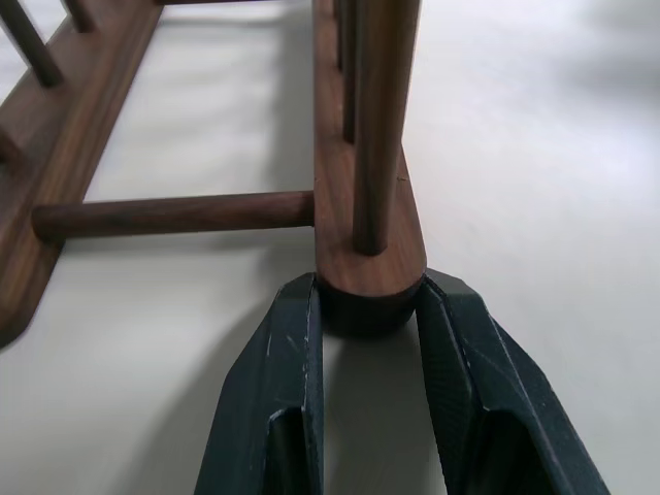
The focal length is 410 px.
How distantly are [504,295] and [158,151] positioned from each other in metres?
0.121

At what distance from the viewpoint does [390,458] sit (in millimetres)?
83

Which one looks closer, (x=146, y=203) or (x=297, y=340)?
(x=297, y=340)

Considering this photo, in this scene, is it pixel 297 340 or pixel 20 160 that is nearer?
pixel 297 340

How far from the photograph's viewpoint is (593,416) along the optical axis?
0.089 meters

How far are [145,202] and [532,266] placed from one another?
0.341ft

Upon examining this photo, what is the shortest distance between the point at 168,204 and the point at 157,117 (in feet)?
0.239

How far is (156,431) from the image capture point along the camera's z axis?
86 millimetres

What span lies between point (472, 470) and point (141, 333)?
3.13 inches

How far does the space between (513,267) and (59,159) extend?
13.4 cm

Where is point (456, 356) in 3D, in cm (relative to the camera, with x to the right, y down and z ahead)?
(2.1, 1.8, 6.7)

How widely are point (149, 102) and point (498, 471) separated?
16.5cm

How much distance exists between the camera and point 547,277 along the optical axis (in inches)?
4.37

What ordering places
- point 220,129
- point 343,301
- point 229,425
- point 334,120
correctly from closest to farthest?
point 229,425
point 343,301
point 334,120
point 220,129

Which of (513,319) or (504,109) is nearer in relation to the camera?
(513,319)

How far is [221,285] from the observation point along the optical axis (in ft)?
0.359

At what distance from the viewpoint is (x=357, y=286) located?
0.083 meters

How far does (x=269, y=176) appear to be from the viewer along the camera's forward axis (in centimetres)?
13.3

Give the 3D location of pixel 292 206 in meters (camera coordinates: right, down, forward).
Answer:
(-0.009, -0.011, 0.102)

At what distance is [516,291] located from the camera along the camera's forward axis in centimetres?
10.8

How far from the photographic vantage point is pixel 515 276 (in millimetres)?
111

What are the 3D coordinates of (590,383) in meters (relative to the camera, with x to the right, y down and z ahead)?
(0.060, 0.031, 0.094)

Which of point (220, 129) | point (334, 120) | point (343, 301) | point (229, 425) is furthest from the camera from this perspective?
point (220, 129)
